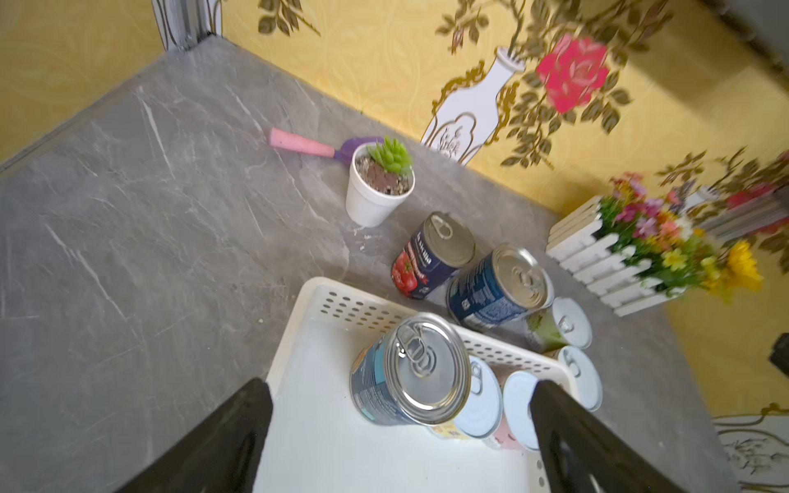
Give me the longest visible dimension of the blue can @ (410, 370). Reply in plain English. Tip to tip, the blue can @ (410, 370) measures about 12.3 cm.
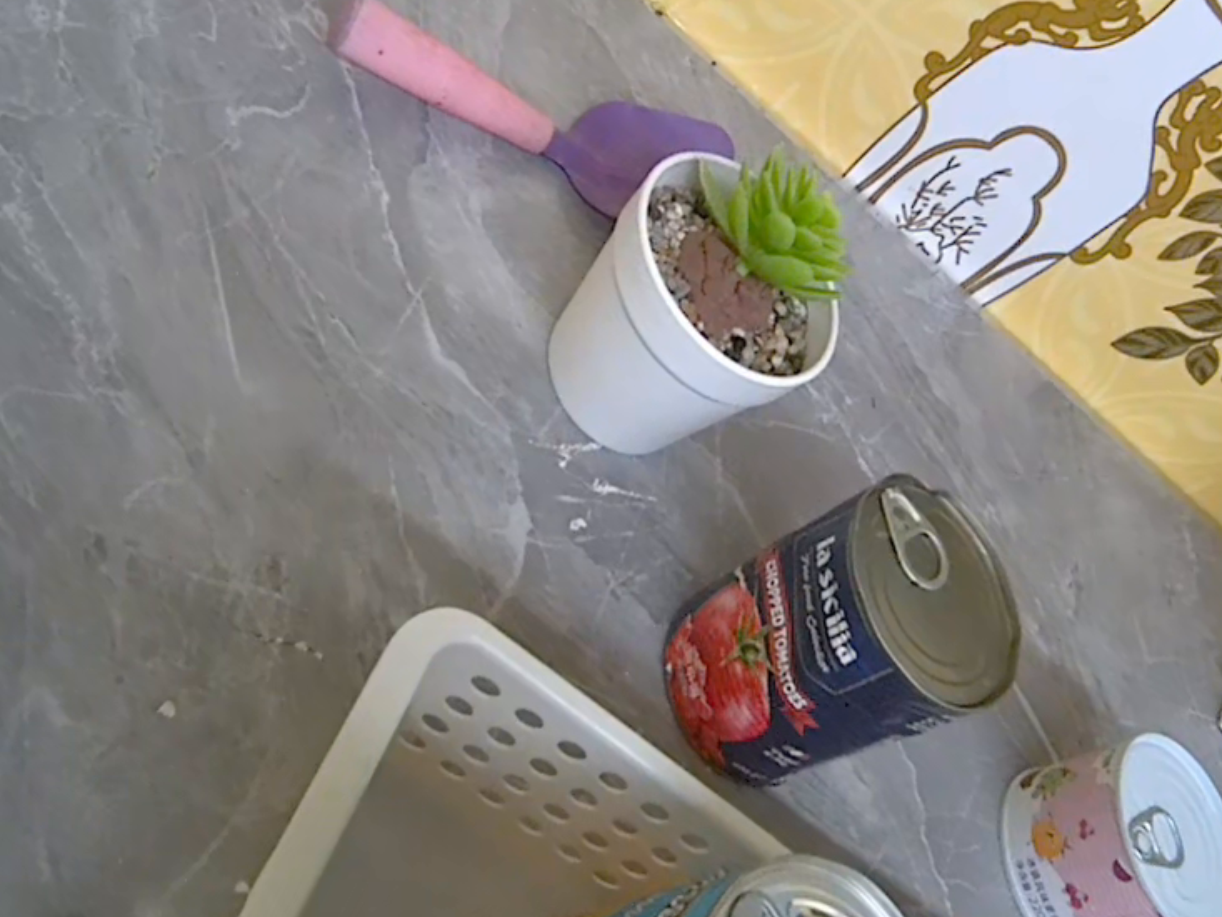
Give me the longest visible dimension of the dark blue tomato can @ (836, 636). Reply in plain English. Tip to tip, the dark blue tomato can @ (836, 636) measures about 12.4 cm.
